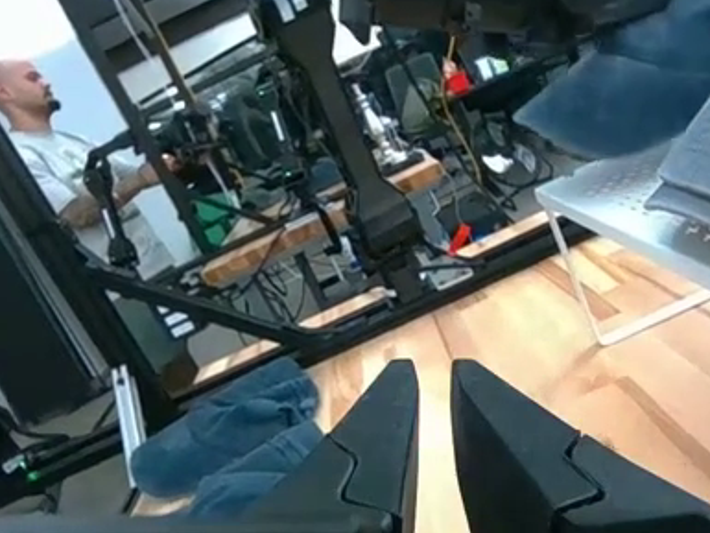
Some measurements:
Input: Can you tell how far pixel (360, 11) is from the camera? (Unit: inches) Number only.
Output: 16.1
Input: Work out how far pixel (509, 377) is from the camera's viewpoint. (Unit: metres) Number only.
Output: 0.550
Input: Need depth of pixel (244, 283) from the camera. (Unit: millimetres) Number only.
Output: 1819
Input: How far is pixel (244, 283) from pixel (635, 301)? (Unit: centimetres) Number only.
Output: 138.9
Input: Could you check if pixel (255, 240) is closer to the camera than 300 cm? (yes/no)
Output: Yes
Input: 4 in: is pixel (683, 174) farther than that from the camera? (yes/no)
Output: Yes
